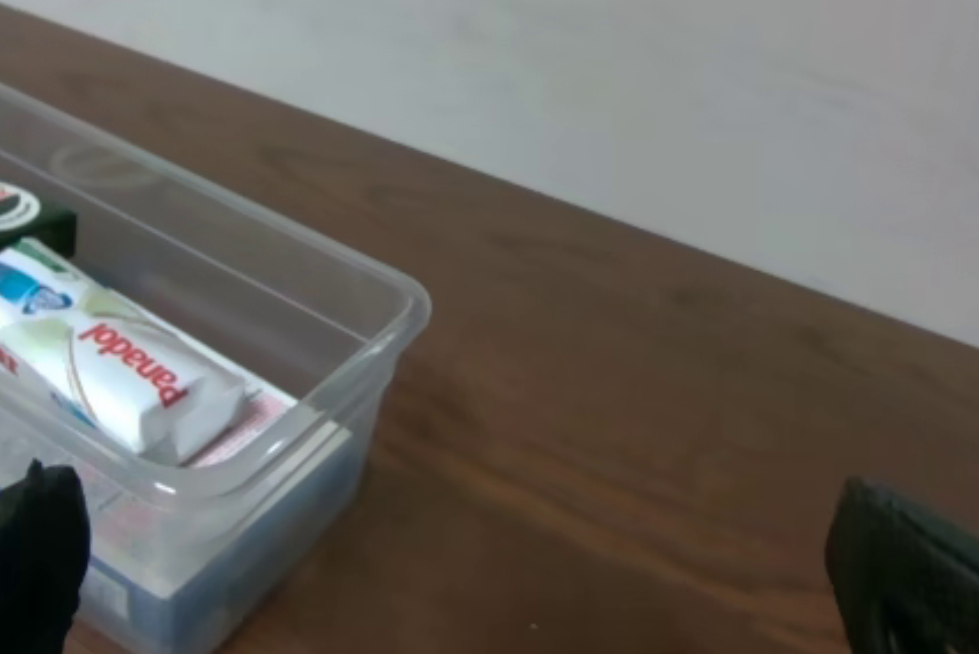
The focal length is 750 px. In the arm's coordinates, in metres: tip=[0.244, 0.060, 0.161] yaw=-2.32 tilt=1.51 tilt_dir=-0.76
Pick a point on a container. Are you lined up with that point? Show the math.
Container: pixel (292, 303)
Going straight down, the gripper lands: below the image
Gap right in the image ~ -0.056 m
Gap up in the image ~ 0.204 m
Image right, in the arm's axes = (cos(yaw), sin(yaw)) = (cos(-2.32), sin(-2.32)) = (-0.681, -0.732)
Image up, in the arm's axes = (-sin(yaw), cos(yaw)) = (0.732, -0.681)
Move = gap right * image right + gap up * image up = -0.056 * (-0.681, -0.732) + 0.204 * (0.732, -0.681) = (0.187, -0.098) m
Target = tip + move = (0.244, 0.060) + (0.187, -0.098) = (0.431, -0.038) m
Length of the move = sqrt(0.187**2 + (-0.098)**2) = 0.211 m
Lined up (within 0.02 m)? 0.211 >= 0.02, so no
